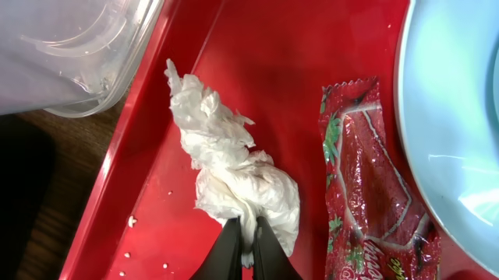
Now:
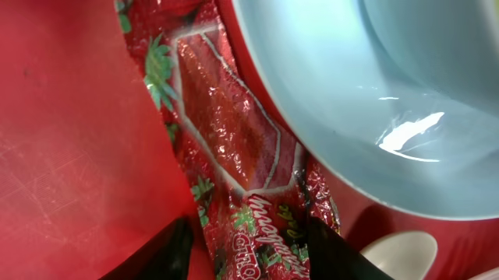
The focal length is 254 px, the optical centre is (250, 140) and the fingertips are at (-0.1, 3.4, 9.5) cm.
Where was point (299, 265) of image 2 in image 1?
out of view
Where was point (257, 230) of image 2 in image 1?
[364, 270]
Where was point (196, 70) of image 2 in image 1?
[352, 136]
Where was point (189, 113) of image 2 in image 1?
[342, 166]
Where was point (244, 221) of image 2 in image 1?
[354, 258]
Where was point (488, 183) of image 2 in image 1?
out of view
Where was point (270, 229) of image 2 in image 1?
[376, 274]
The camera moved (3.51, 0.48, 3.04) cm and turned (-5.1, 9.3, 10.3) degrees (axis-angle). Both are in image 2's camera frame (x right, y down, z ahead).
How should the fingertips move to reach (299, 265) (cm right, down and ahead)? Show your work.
Same point in image 1: out of view, so can't triangulate
Depth by eye ≈ 10.1 cm
Right of the camera = (x - centre x) * depth / focal length = (299 - 250) * 10.1 / 254 = 1.9 cm
Down from the camera = (y - centre y) * depth / focal length = (265 - 140) * 10.1 / 254 = 5.0 cm
Offset = (right, down, depth) - fingertips = (1.9, 5.0, 10.1) - (-0.1, 3.4, 9.5) = (2.0, 1.6, 0.6) cm
Between the fingers? maybe
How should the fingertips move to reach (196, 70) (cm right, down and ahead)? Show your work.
Same point in image 1: (352, 136)
Lens distortion: small
With the camera's turn undone = (352, 136) rotated by (5.1, -9.3, -10.3) degrees = (303, 100)
Parallax in x = 303 - 196 = 107 px
Pixels from centre = 303 - 250 = 53 px
Depth = (focal length * move right - pixels from centre * move ahead) / parallax = (254 * 3.51 - 53 * 3.04) / 107 = (891.54 - 161.12) / 107 = 730.42 / 107 = 6.8 cm
Right of the camera = (x - centre x) * depth / focal length = (196 - 250) * 6.8 / 254 = -1.4 cm
Down from the camera = (y - centre y) * depth / focal length = (70 - 140) * 6.8 / 254 = -1.9 cm
Offset = (right, down, depth) - fingertips = (-1.4, -1.9, 6.8) - (-0.1, 3.4, 9.5) = (-1.3, -5.3, -2.7) cm
Between the fingers? no
